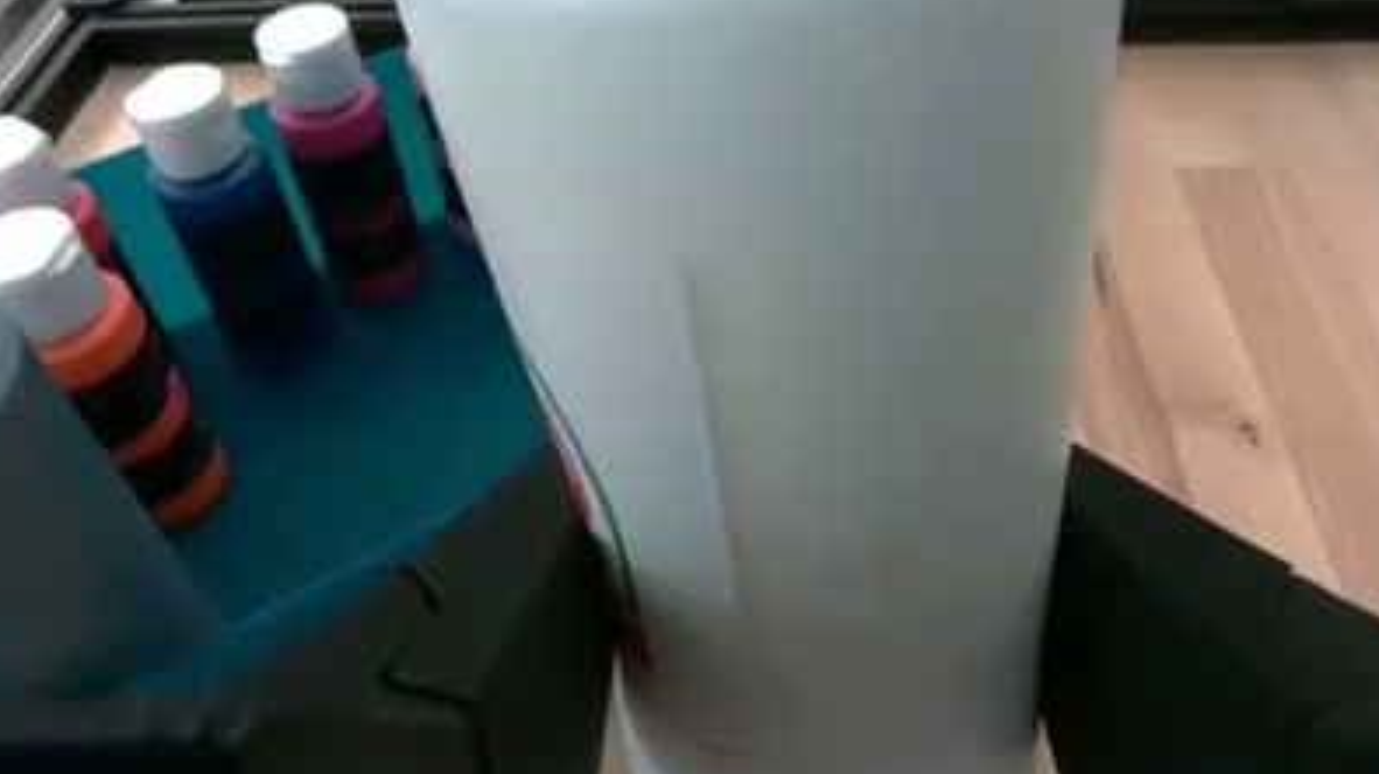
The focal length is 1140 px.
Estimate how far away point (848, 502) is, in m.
0.07
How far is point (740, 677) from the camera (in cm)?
8.4
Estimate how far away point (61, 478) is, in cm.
20.4
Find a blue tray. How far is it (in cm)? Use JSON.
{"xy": [372, 443], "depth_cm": 35.0}
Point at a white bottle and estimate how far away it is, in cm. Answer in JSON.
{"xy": [761, 1], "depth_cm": 5.8}
